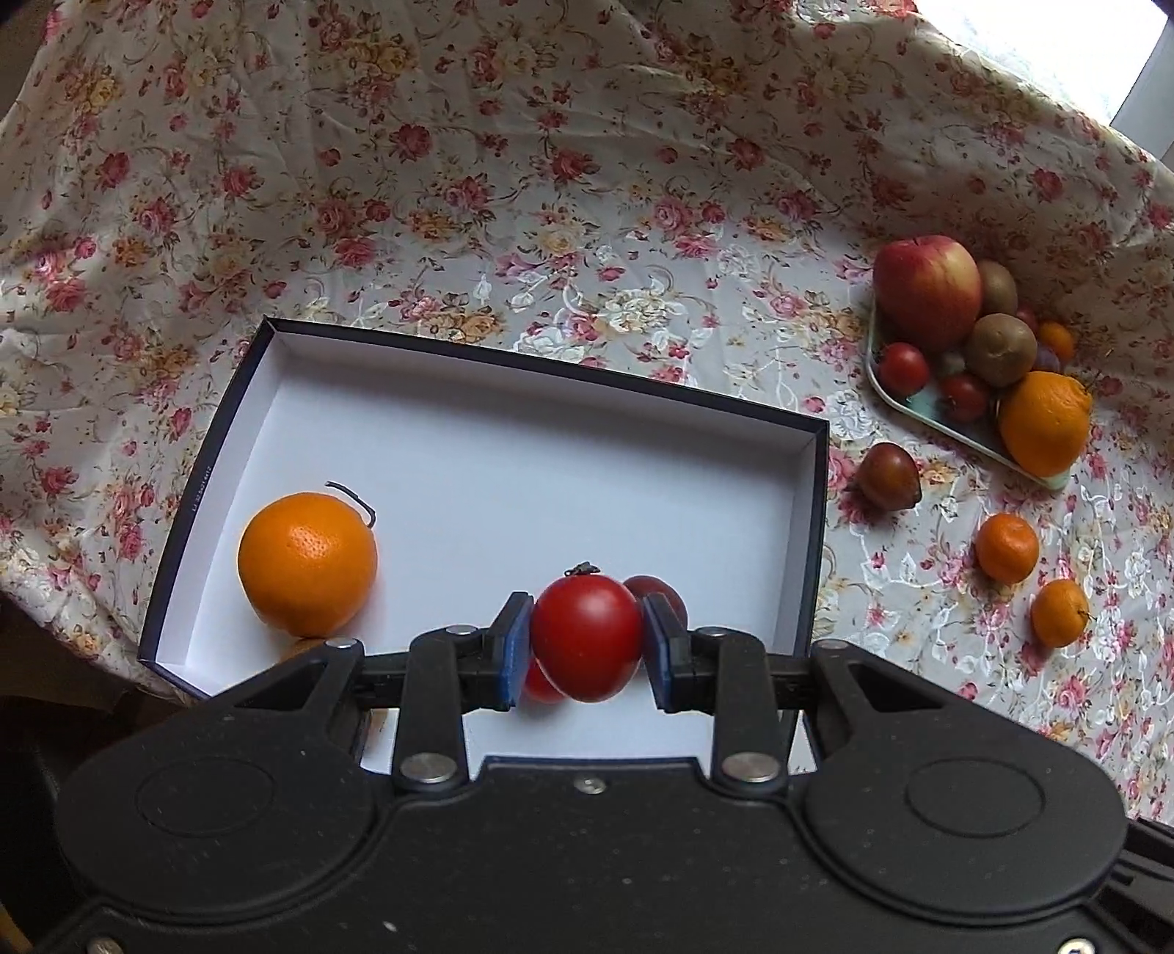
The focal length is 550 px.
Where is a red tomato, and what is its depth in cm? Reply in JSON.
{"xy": [585, 635], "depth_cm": 12.8}
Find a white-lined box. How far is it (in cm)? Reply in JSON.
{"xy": [513, 456], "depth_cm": 28.3}
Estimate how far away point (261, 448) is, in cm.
28.5
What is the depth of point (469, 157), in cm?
31.1
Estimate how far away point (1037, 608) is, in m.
0.242
